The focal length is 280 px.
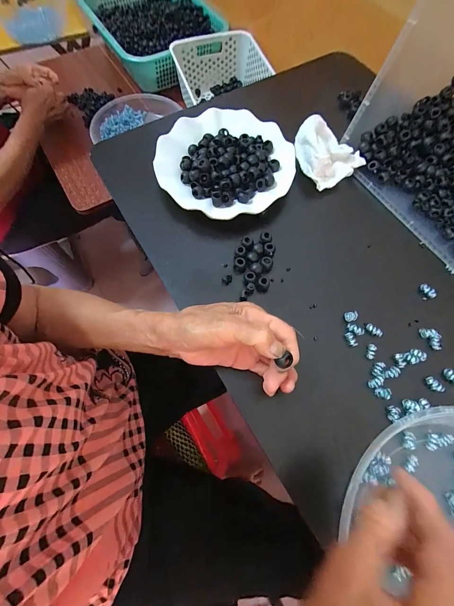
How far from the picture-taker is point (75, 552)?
21.9 cm

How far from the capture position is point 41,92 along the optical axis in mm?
683

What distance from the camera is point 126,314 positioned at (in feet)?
0.963

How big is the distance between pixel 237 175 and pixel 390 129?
21.7cm

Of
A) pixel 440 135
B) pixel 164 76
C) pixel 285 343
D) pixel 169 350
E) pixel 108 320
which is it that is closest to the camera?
pixel 285 343

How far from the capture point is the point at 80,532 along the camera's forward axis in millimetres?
233

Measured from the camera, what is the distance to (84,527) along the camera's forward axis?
24.0cm

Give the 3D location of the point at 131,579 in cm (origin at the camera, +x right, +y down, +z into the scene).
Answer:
(-13.3, 38.4, 39.2)

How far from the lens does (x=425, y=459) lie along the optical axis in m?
0.263

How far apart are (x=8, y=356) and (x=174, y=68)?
2.482ft

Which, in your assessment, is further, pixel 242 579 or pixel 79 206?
pixel 79 206

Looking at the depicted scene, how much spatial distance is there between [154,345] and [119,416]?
0.434ft

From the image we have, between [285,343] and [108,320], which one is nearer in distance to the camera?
[285,343]

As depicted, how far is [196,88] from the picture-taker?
2.582 ft

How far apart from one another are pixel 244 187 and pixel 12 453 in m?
0.338

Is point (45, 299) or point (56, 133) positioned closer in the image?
point (45, 299)

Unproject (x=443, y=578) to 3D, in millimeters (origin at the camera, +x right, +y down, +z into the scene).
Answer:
(105, 133, 136)

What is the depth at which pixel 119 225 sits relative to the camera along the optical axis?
1.180 m

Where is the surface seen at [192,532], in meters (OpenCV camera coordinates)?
(-0.053, 0.353, 0.433)

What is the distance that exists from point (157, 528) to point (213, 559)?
0.094 m

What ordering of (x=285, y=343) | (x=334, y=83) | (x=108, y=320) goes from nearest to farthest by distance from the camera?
(x=285, y=343) → (x=108, y=320) → (x=334, y=83)

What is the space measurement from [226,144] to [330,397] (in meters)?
0.336

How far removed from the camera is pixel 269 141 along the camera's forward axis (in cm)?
37.5
